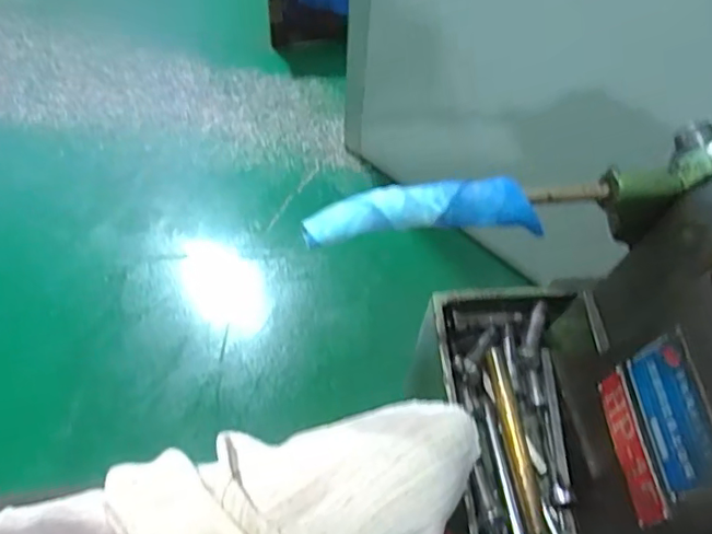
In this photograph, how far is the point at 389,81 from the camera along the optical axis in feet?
4.804

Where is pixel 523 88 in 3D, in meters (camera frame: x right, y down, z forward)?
(0.347, -0.371, 1.310)

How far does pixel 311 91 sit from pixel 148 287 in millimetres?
724

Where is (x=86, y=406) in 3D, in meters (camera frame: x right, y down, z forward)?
(-0.567, 0.294, 1.369)

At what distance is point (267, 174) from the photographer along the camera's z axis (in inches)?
65.06

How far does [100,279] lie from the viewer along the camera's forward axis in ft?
4.801

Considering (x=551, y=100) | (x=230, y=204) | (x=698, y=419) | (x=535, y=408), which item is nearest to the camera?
(x=698, y=419)

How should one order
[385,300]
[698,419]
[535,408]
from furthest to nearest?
[385,300] → [535,408] → [698,419]

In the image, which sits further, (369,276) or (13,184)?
(13,184)

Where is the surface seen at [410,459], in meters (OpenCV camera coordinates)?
(0.036, 0.128, 0.424)

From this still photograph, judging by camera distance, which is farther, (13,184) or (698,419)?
(13,184)

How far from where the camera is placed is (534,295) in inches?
25.26

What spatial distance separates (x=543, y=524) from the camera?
55.0 centimetres

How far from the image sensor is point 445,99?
1406 millimetres

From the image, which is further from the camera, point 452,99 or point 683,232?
point 452,99

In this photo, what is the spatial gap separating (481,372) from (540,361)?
6.1 cm

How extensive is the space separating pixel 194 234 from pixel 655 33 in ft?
3.505

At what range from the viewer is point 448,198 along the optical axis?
1.357 feet

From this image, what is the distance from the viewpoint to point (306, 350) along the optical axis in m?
1.371

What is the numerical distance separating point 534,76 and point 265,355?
2.650ft

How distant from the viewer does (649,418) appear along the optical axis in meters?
0.443

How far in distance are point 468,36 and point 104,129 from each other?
1.012m

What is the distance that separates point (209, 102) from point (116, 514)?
156.8 centimetres
